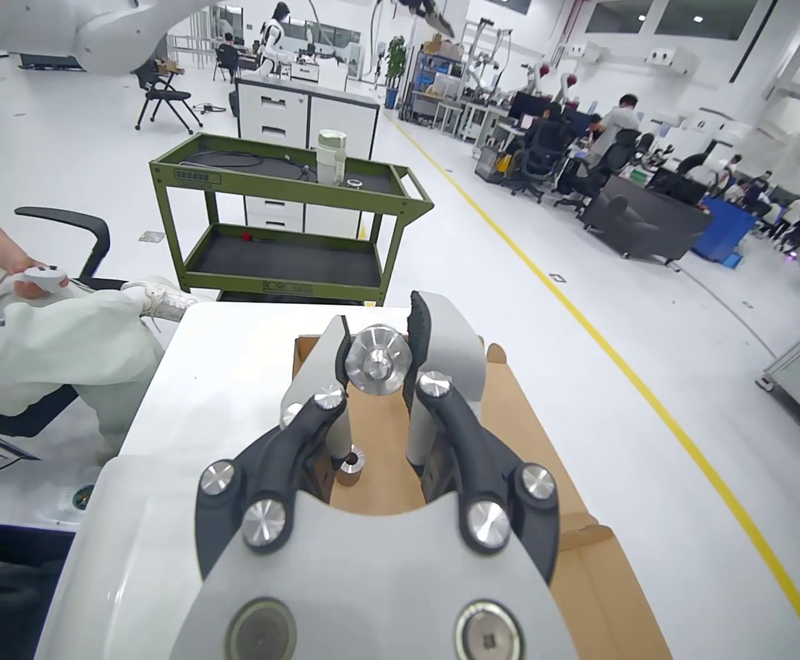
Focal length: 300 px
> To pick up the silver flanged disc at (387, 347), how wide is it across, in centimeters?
Roughly 2.3 cm.
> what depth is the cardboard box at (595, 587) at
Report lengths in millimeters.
Roughly 379 mm.
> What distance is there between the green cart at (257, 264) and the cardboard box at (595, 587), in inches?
Roughly 45.7 in.
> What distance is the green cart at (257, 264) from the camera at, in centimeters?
Roughly 105.3 cm.
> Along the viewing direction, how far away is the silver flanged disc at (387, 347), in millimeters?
Roughly 111 mm.
